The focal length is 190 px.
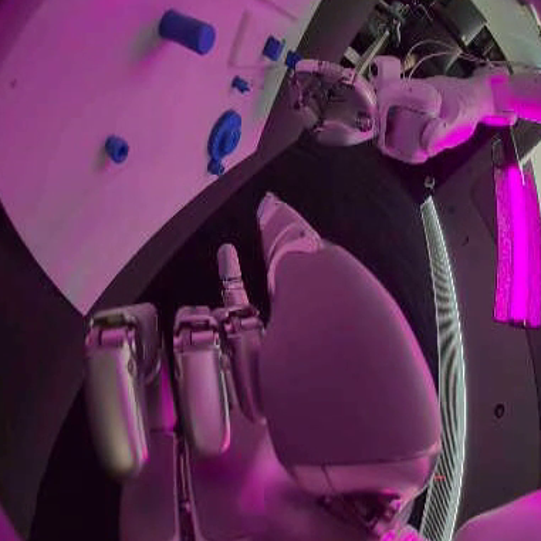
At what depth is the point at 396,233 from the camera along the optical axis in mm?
1388

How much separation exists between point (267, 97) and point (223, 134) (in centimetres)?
12.8

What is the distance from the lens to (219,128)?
0.22 meters

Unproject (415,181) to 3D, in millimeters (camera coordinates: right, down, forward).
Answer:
(1883, -988, 1999)

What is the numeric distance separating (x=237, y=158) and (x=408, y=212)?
2.08 metres

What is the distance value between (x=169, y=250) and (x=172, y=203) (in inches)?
4.03

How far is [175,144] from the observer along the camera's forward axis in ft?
0.58

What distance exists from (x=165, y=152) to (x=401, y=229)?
5.954 feet

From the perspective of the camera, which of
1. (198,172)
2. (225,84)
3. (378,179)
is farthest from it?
(378,179)

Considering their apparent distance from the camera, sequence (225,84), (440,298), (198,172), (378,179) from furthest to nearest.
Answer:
(378,179) > (440,298) > (198,172) > (225,84)

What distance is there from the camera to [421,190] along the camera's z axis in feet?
6.66

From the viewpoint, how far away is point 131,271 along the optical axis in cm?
23.1

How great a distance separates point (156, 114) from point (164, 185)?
79 millimetres

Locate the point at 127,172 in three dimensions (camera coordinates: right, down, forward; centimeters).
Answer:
(-12.6, -7.1, 13.5)

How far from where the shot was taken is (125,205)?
156 millimetres

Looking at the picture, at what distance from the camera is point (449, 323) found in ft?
3.53

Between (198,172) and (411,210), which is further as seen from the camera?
(411,210)

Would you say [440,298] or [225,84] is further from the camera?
[440,298]

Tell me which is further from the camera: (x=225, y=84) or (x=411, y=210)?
(x=411, y=210)

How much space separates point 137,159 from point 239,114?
0.563ft

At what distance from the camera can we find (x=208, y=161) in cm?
25.9

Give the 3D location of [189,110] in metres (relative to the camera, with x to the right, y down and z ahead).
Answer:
(-0.083, -0.132, 0.163)

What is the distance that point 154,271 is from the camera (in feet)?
0.96
